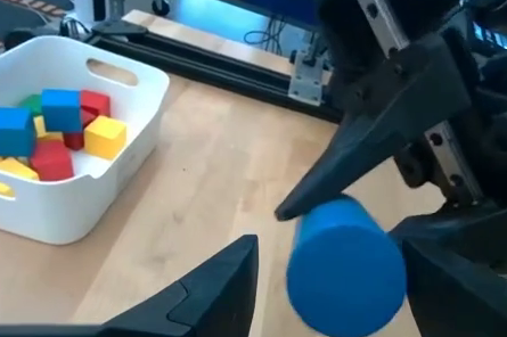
Is the red block located at (50, 161) more than 22 cm from the gripper's fingertips in a straight line?
A) Yes
B) No
A) Yes
moving the gripper 30 cm forward: do the fingertips end up short of the blue block located at (8, 123)?
A) No
B) Yes
A) No
Quick check: does the blue block located at (8, 123) need to move right to match the stationary gripper's horizontal position?
A) No
B) Yes
B) Yes
